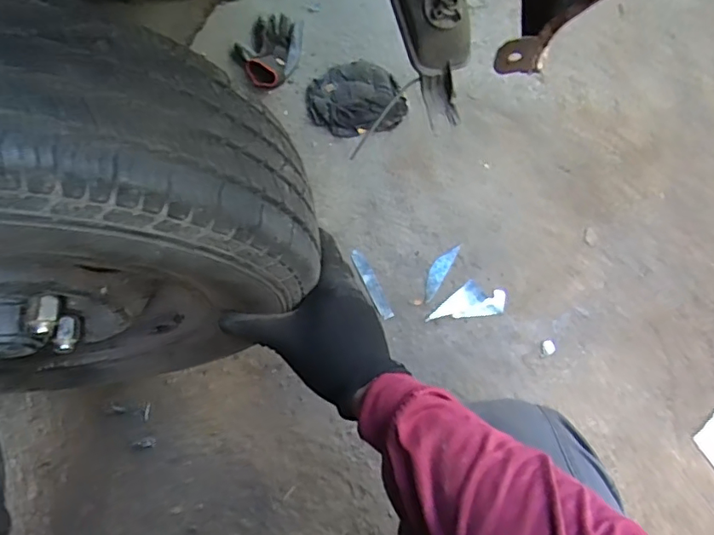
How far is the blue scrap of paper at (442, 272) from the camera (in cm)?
87.0
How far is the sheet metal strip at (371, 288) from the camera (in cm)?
87.0
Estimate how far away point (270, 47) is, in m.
1.027
